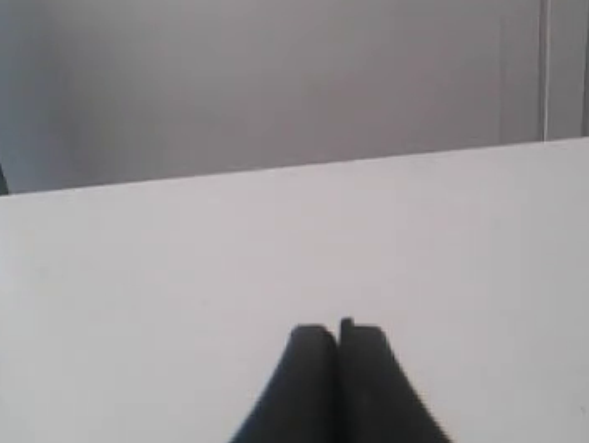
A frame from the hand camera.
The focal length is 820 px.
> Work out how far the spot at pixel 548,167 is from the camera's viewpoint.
73.9 cm
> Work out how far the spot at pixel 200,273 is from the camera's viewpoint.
65.6 cm
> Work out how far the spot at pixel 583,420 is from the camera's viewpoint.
46.7 cm
